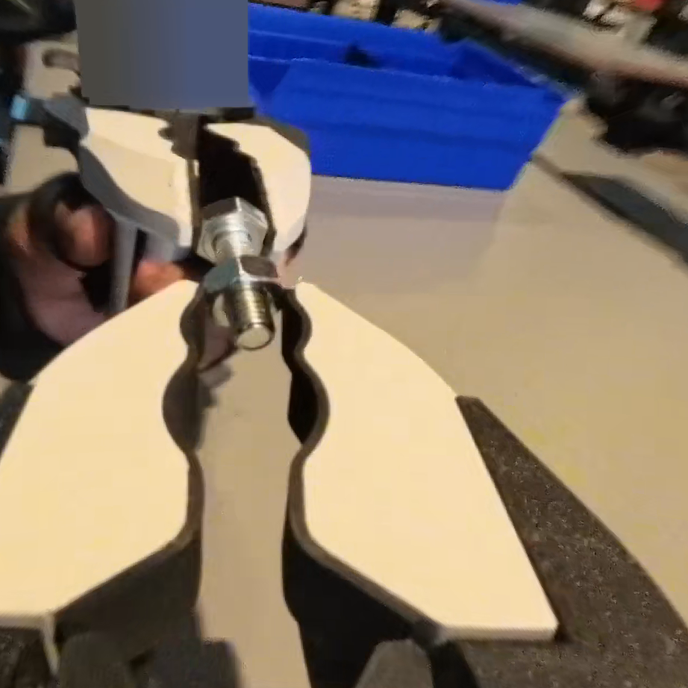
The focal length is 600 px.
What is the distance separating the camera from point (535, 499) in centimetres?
8.1

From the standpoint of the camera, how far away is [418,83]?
526mm

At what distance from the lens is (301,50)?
0.67m

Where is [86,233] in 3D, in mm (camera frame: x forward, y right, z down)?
(186, -86, -37)

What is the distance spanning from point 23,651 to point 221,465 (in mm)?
215

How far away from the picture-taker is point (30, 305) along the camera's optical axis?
0.809 ft

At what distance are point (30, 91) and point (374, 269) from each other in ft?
1.35

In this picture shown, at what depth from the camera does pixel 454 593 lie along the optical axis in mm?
68

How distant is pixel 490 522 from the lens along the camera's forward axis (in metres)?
0.08

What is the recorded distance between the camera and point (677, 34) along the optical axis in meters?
4.38

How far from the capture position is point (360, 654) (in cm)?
7.5

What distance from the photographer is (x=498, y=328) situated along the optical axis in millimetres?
433

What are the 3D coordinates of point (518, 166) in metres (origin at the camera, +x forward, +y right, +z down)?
(0.636, 0.166, -0.180)

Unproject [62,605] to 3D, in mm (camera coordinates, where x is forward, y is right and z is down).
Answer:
(59, -30, 27)
